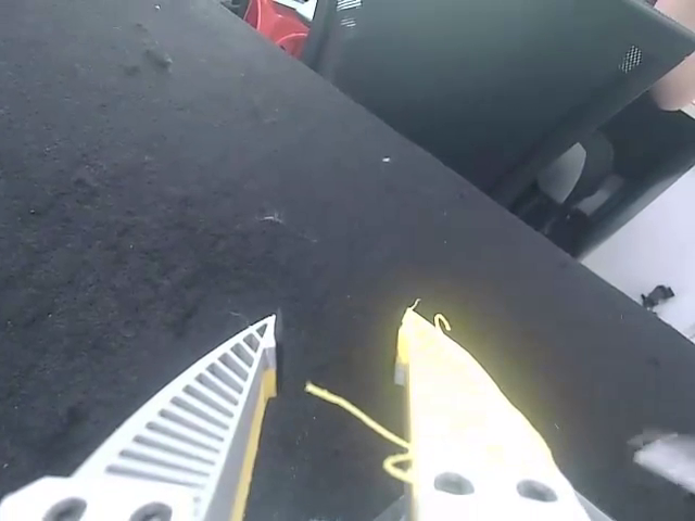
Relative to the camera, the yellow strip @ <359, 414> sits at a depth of 0.266 m.
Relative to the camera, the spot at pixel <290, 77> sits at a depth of 0.473 m.
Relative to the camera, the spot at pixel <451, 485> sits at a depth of 0.080 m.
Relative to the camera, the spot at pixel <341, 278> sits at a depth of 0.327 m.
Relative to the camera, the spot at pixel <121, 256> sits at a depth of 0.271 m.
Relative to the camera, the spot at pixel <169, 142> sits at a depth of 0.347 m.
